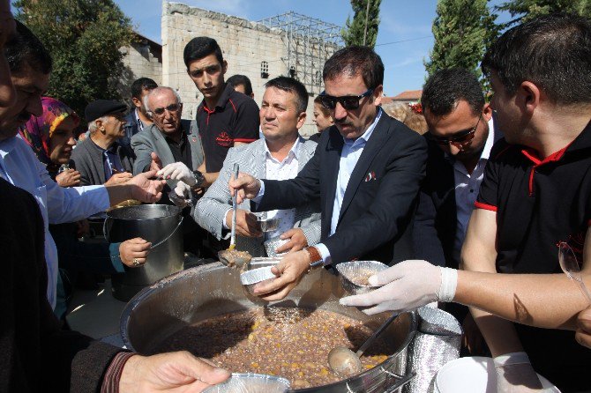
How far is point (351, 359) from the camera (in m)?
1.45
